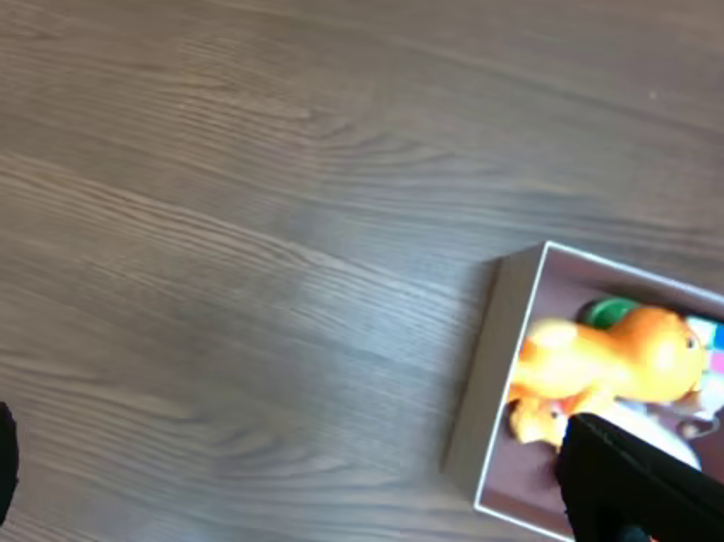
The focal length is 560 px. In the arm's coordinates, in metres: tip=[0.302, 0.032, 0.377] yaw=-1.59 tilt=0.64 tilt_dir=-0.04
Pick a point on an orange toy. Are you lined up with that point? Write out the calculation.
Orange toy: pixel (585, 364)
Where the gripper would land if lowered straight down: (287, 356)
Offset right in the image ≈ 0.212 m
Offset up in the image ≈ -0.003 m
Image right, in the arm's axes = (cos(yaw), sin(yaw)) = (cos(-1.59), sin(-1.59)) = (-0.019, -1.000)
Image up, in the arm's axes = (-sin(yaw), cos(yaw)) = (1.000, -0.019)
Move = offset right × image right + offset up × image up = 0.212 × (-0.019, -1.000) + (-0.003) × (1.000, -0.019) = (-0.007, -0.212) m
Goal = tip + move = (0.302, 0.032) + (-0.007, -0.212) = (0.295, -0.180) m
Length of the move = √((-0.007)² + (-0.212)²) = 0.212 m
Lined up (within 0.02 m)? 0.212 ≥ 0.02, so no
